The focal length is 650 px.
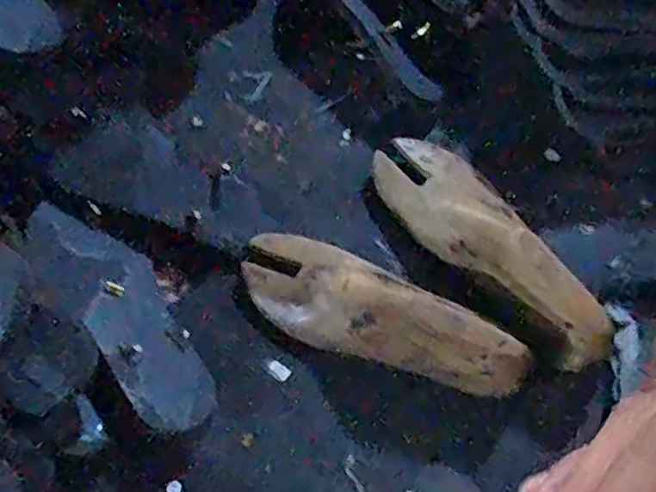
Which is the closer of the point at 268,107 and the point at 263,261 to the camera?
the point at 263,261

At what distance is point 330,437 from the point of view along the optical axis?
50.8 centimetres

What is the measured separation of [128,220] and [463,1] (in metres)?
0.35

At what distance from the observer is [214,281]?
21.43 inches

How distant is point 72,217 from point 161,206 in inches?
2.90

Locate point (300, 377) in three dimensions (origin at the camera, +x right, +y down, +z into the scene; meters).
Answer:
(-0.023, 0.106, 0.521)

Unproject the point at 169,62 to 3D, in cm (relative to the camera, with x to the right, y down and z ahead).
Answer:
(-14.6, -16.9, 59.5)

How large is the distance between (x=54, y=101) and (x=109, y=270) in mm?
150

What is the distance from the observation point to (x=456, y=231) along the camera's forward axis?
501 millimetres

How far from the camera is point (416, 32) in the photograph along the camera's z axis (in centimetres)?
58.1

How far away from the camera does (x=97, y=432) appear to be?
0.49 metres

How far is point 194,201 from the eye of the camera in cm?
56.6

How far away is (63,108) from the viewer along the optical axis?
0.55 metres

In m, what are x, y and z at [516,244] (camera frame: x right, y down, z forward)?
(0.136, -0.001, 0.465)

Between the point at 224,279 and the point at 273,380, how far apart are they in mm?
94

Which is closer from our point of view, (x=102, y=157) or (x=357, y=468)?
(x=357, y=468)

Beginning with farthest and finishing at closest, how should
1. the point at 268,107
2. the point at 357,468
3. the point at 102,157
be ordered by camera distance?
the point at 268,107 > the point at 102,157 > the point at 357,468

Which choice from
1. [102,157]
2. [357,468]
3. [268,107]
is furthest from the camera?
[268,107]

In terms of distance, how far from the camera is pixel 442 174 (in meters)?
0.54

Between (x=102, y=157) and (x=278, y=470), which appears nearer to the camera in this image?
(x=278, y=470)

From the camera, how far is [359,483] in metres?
0.49

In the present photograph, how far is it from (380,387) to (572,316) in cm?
15.5

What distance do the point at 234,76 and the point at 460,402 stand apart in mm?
359
